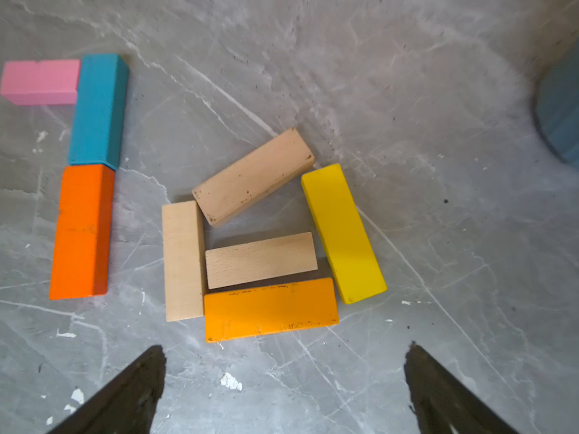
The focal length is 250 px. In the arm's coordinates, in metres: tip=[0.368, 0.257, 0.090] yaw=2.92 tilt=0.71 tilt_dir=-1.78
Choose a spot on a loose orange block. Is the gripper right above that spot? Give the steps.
Loose orange block: pixel (270, 310)
Where the gripper would land: (282, 329)
Offset right in the image ≈ -0.009 m
Offset up in the image ≈ 0.011 m
Image right, in the arm's axes = (cos(yaw), sin(yaw)) = (cos(2.92), sin(2.92)) = (-0.976, 0.220)
Image up, in the arm's axes = (-sin(yaw), cos(yaw)) = (-0.220, -0.976)
Move = offset right × image right + offset up × image up = -0.009 × (-0.976, 0.220) + 0.011 × (-0.220, -0.976) = (0.006, -0.013) m
Target = tip + move = (0.368, 0.257) + (0.006, -0.013) = (0.374, 0.244) m
Length of the move = √(0.006² + (-0.013)²) = 0.014 m
Lined up (within 0.02 m)? 0.014 < 0.02, so yes
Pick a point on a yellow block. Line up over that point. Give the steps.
Yellow block: pixel (342, 233)
Where the gripper would land: (282, 329)
Offset right in the image ≈ 0.042 m
Offset up in the image ≈ 0.062 m
Image right, in the arm's axes = (cos(yaw), sin(yaw)) = (cos(2.92), sin(2.92)) = (-0.976, 0.220)
Image up, in the arm's axes = (-sin(yaw), cos(yaw)) = (-0.220, -0.976)
Move = offset right × image right + offset up × image up = 0.042 × (-0.976, 0.220) + 0.062 × (-0.220, -0.976) = (-0.055, -0.051) m
Target = tip + move = (0.368, 0.257) + (-0.055, -0.051) = (0.313, 0.206) m
Length of the move = √((-0.055)² + (-0.051)²) = 0.075 m
Lined up to begin with (within 0.02 m)? 0.075 ≥ 0.02, so no
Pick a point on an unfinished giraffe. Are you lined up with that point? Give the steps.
Unfinished giraffe: pixel (98, 109)
Where the gripper would land: (282, 329)
Offset right in the image ≈ -0.149 m
Offset up in the image ≈ 0.152 m
Image right, in the arm's axes = (cos(yaw), sin(yaw)) = (cos(2.92), sin(2.92)) = (-0.976, 0.220)
Image up, in the arm's axes = (-sin(yaw), cos(yaw)) = (-0.220, -0.976)
Move = offset right × image right + offset up × image up = -0.149 × (-0.976, 0.220) + 0.152 × (-0.220, -0.976) = (0.112, -0.181) m
Target = tip + move = (0.368, 0.257) + (0.112, -0.181) = (0.480, 0.076) m
Length of the move = √(0.112² + (-0.181)²) = 0.213 m
Lined up (within 0.02 m)? 0.213 ≥ 0.02, so no
